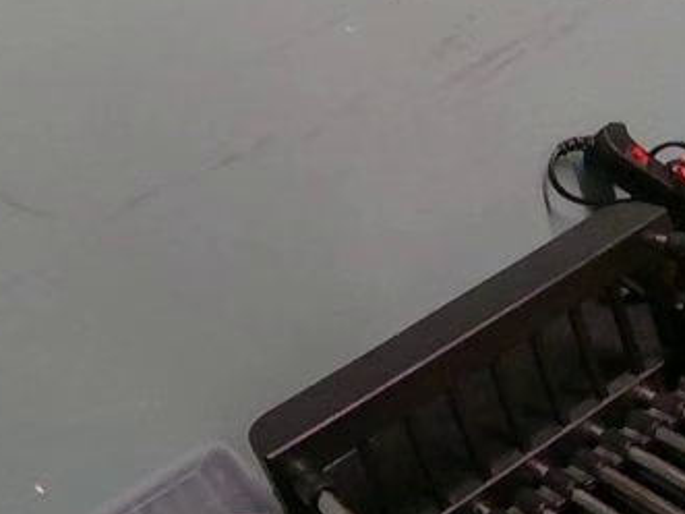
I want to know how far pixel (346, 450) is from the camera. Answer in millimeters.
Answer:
399 mm.
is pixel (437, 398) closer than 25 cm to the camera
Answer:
No.
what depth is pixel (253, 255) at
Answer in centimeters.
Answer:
44.4 cm.
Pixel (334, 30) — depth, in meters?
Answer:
0.421 m.
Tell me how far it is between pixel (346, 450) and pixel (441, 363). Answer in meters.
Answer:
0.061 m.
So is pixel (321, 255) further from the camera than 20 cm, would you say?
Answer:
Yes.
